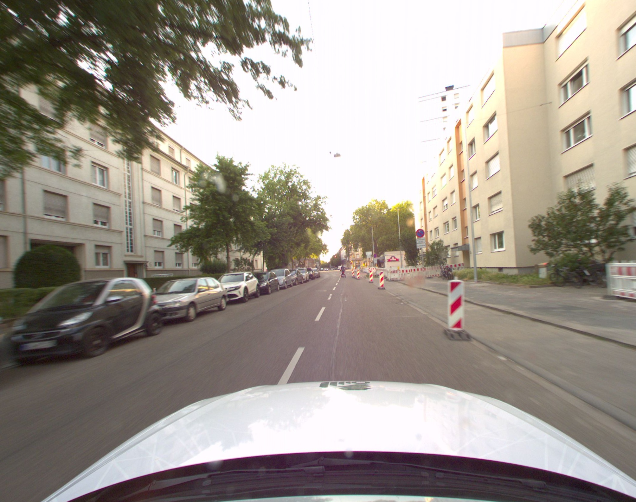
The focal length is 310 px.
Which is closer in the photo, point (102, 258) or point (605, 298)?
point (605, 298)

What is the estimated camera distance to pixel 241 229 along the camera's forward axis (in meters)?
27.4

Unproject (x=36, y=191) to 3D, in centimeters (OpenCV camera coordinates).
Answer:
(-1638, -338, 1951)

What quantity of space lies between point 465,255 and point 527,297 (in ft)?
66.0

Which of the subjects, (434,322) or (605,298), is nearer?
(434,322)

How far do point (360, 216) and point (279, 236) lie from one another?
1602 inches

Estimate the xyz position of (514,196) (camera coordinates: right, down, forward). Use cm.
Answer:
(1265, -348, 1895)

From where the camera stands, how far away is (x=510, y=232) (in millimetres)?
19466

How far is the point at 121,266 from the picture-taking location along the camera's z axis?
25.8 meters

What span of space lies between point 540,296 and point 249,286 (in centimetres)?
1295

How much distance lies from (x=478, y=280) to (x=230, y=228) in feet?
58.8

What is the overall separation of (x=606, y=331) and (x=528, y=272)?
46.7 ft

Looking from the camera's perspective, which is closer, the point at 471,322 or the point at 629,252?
the point at 471,322

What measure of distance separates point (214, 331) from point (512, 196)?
64.1 feet

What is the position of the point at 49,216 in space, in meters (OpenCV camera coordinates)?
(-16.80, -2.11, 20.86)

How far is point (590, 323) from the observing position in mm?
5980

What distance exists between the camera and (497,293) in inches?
482

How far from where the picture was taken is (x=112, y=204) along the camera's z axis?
2536cm

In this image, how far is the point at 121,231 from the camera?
85.2ft

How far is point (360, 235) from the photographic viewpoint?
75.1m

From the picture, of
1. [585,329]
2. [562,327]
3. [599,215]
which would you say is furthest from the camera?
[599,215]

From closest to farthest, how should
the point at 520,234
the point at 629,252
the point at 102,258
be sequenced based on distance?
the point at 629,252, the point at 520,234, the point at 102,258

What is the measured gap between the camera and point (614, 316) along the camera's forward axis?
639 centimetres
